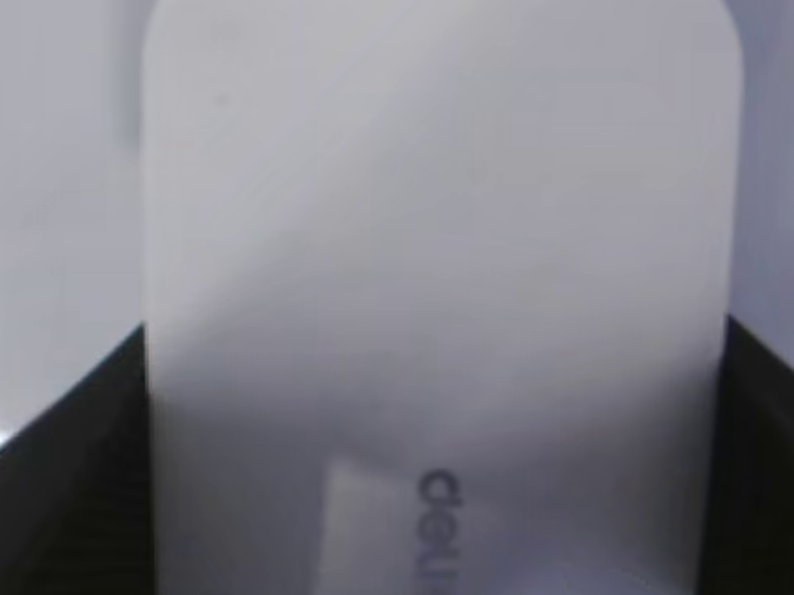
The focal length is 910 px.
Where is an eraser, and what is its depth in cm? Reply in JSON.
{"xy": [437, 294], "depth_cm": 9.5}
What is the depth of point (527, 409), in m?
0.097
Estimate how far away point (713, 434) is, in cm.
9.9
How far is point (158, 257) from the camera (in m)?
0.093
